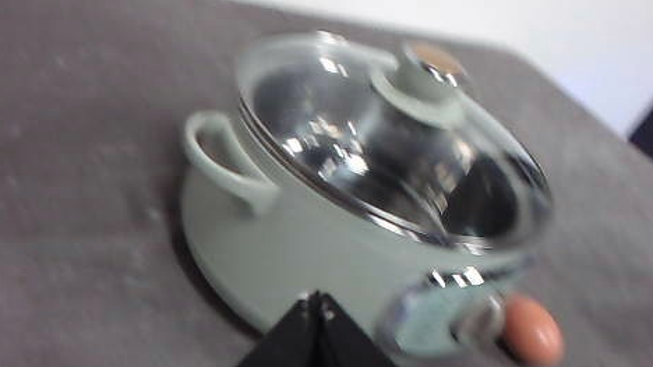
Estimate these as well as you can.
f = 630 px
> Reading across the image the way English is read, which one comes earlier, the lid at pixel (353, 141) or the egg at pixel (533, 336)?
the lid
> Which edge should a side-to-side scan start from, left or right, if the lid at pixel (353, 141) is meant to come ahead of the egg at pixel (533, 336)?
left
